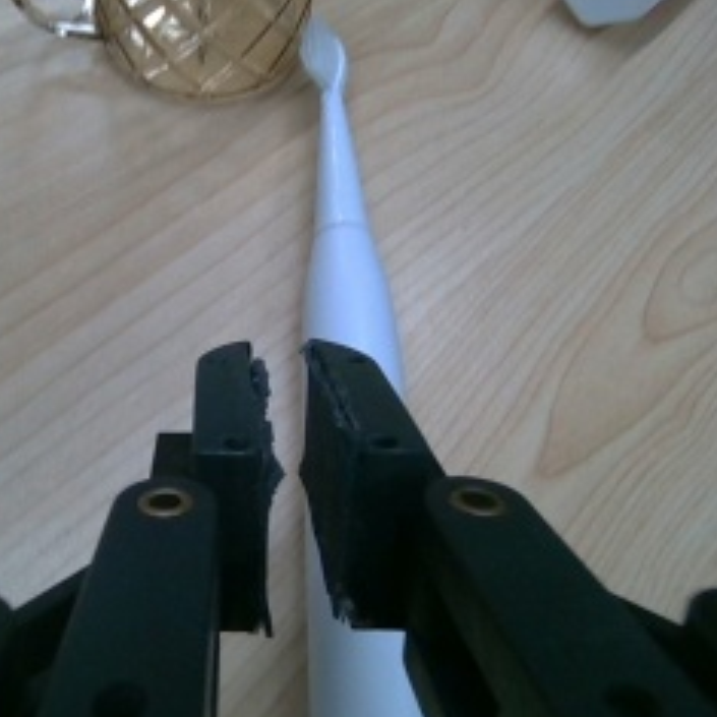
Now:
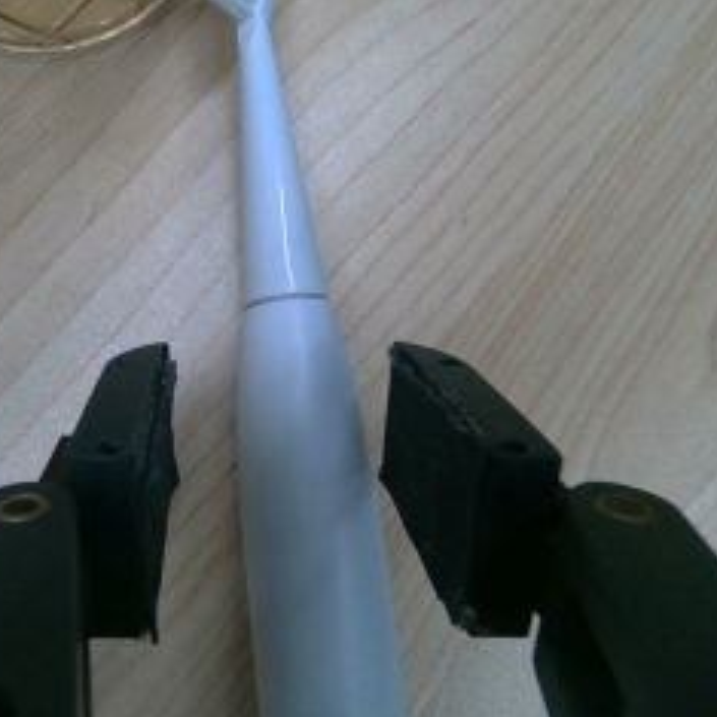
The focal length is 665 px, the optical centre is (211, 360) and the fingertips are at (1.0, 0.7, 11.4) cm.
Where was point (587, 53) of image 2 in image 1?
[547, 146]
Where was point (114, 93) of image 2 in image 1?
[234, 132]
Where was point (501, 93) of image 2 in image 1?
[490, 160]
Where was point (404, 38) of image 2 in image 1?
[426, 123]
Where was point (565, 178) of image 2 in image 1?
[535, 212]
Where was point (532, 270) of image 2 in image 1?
[512, 261]
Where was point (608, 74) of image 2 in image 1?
[562, 159]
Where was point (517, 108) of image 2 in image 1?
[500, 170]
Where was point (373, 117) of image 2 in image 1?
[404, 163]
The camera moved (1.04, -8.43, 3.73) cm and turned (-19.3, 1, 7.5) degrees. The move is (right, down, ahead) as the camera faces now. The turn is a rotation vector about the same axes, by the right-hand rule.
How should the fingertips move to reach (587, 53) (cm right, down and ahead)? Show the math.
Match in image 1: (547, 146)
Lens distortion: small
Corrected for the turn = (547, 146) rotated by (19.3, -1, -7.5) degrees = (547, -194)
Disparity in y = -194 - 53 = -247 px
Pixels from centre = -194 - 360 = -554 px
Depth = (focal length * move down - pixels from centre * move ahead) / disparity = (665 * (-8.43) - (-554) * 3.73) / (-247) = (-5605.95 - (-2066.42)) / (-247) = -3539.53 / (-247) = 14.3 cm
Right of the camera ~ 8.2 cm
Down from the camera ~ -6.7 cm
From the fingertips = (right, down, depth) - fingertips = (8.2, -6.7, 14.3) - (1.0, 0.7, 11.4) = (7.2, -7.4, 2.9) cm
Between the fingers? no
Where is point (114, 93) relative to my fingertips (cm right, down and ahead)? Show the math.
Match in image 1: (234, 132)
Lens distortion: small
Corrected for the turn = (234, 132) rotated by (19.3, -1, -7.5) degrees = (173, -164)
Disparity in y = -164 - 93 = -257 px
Pixels from centre = -164 - 360 = -524 px
Depth = (focal length * move down - pixels from centre * move ahead) / disparity = (665 * (-8.43) - (-524) * 3.73) / (-257) = (-5605.95 - (-1954.52)) / (-257) = -3651.43 / (-257) = 14.2 cm
Right of the camera = (x - centre x) * depth / focal length = (114 - 211) * 14.2 / 665 = -2.1 cm
Down from the camera = (y - centre y) * depth / focal length = (93 - 360) * 14.2 / 665 = -5.7 cm
From the fingertips = (right, down, depth) - fingertips = (-2.1, -5.7, 14.2) - (1.0, 0.7, 11.4) = (-3.1, -6.4, 2.8) cm
Between the fingers? no
